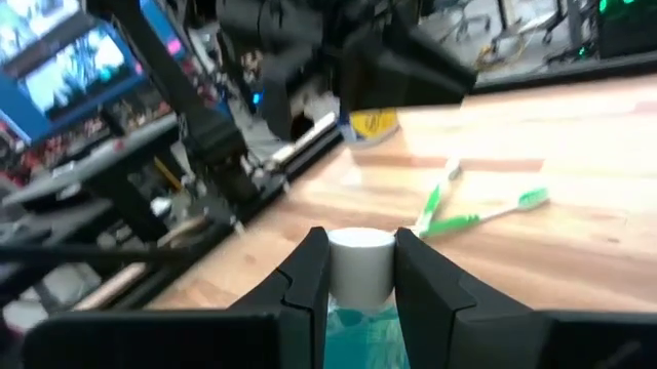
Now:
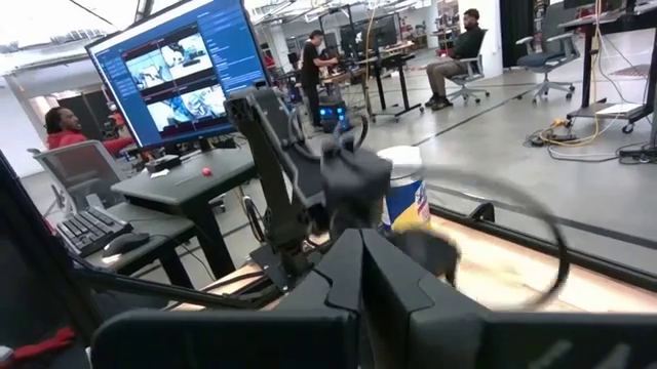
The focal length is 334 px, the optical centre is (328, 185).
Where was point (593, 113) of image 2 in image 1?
[514, 32]
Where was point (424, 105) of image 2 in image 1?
hidden
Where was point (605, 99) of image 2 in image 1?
[521, 19]
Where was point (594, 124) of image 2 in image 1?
[517, 42]
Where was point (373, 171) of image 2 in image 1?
moved
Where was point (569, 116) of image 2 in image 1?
[493, 40]
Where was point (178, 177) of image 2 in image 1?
[85, 163]
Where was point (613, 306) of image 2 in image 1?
[638, 97]
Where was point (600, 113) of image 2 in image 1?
[520, 31]
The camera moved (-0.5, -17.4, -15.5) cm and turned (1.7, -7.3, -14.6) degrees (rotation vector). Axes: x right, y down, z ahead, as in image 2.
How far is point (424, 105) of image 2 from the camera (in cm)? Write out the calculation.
In image 1: hidden, so can't triangulate
Estimated depth ≈ 551.8 cm
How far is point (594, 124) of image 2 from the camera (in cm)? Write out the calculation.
In image 1: (517, 42)
Lens distortion: small
Corrected for the turn = (517, 42) rotated by (-1.7, 7.3, 14.6) degrees = (608, 103)
Disparity in y = 103 − 124 = -21 px
Pixels from centre = 103 − 185 = -82 px
Depth = (focal length × move down − pixels from centre × move ahead) ÷ disparity = (334 × (-17.4) − (-82) × (-15.5)) ÷ (-21) = (-5811.6 − 1271) ÷ (-21) = -7082.6 ÷ (-21) = 337.3 cm
